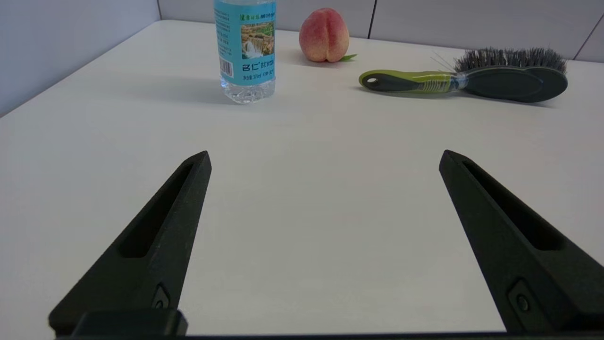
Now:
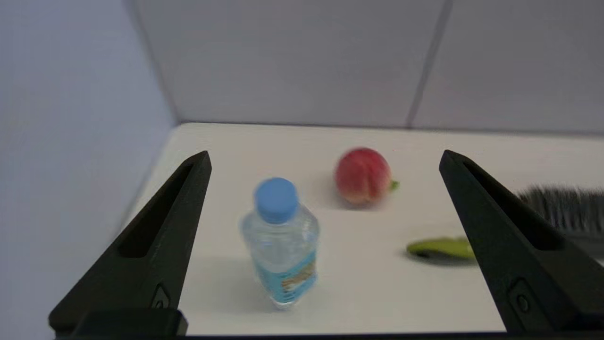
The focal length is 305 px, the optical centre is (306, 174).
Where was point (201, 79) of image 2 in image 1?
out of view
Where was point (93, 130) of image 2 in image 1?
out of view
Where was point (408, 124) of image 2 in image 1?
[368, 36]
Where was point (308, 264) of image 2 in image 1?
[266, 24]
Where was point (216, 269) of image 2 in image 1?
[181, 84]
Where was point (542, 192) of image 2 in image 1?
[479, 50]
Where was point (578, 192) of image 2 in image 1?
[509, 49]
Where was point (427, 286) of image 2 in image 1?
[378, 104]
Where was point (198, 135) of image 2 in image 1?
[178, 27]
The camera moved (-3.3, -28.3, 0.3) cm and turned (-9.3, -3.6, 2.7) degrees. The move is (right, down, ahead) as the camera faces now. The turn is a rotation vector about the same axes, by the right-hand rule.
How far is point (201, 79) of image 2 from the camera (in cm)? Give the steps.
Match in image 1: out of view, so can't triangulate
Depth by eye: about 47.8 cm
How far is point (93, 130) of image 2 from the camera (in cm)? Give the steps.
Match in image 1: out of view, so can't triangulate
Depth by eye: about 34.8 cm
